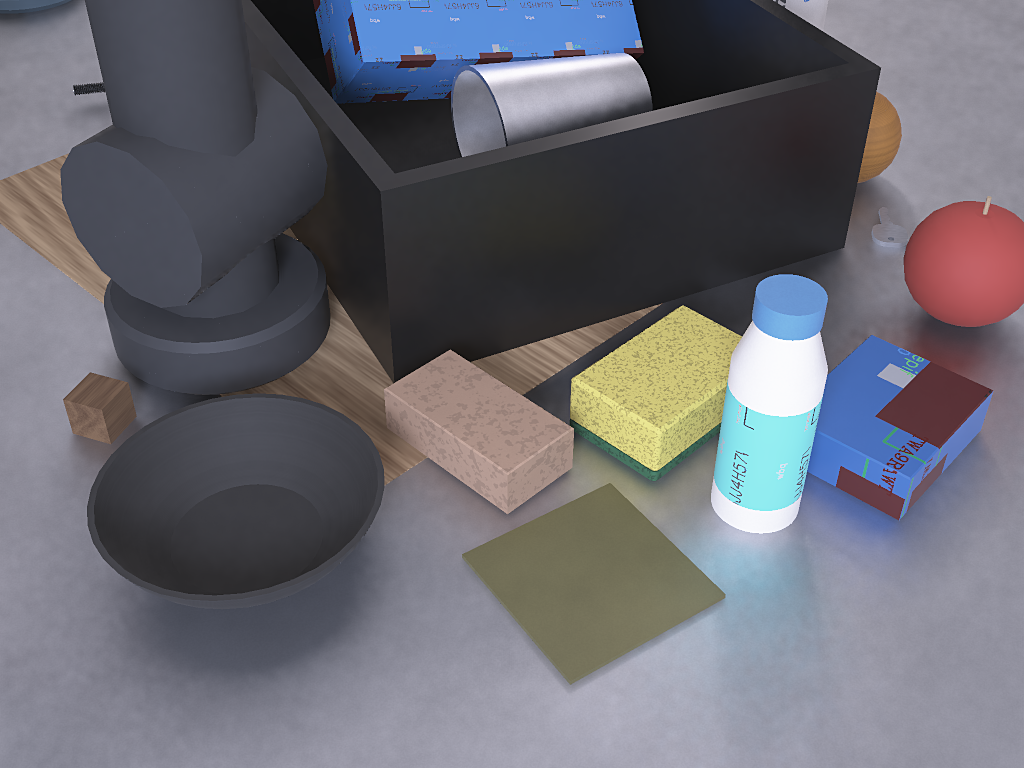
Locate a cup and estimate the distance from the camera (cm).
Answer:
(543, 98), 76.9 cm

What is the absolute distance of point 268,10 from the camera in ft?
3.06

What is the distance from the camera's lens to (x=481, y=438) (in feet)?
1.98

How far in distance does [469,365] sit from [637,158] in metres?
0.14

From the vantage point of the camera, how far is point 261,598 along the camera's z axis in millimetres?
523

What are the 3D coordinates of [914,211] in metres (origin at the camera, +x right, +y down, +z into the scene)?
(0.260, -0.111, 0.815)

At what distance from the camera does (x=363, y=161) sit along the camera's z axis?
62.2 centimetres

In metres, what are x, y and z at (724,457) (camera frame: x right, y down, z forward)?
(0.098, 0.034, 0.582)

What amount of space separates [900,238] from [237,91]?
417 mm

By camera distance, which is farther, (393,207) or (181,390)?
(181,390)

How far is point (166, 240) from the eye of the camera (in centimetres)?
61.0

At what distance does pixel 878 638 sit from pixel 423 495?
0.22 meters

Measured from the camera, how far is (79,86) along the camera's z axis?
36.14 inches

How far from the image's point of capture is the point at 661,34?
0.88m

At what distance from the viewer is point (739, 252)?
0.74 meters

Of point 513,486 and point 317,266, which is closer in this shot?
point 513,486

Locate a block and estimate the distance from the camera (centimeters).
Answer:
(100, 408), 62.7 centimeters

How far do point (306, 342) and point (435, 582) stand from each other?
174 millimetres

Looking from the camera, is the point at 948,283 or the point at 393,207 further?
the point at 948,283
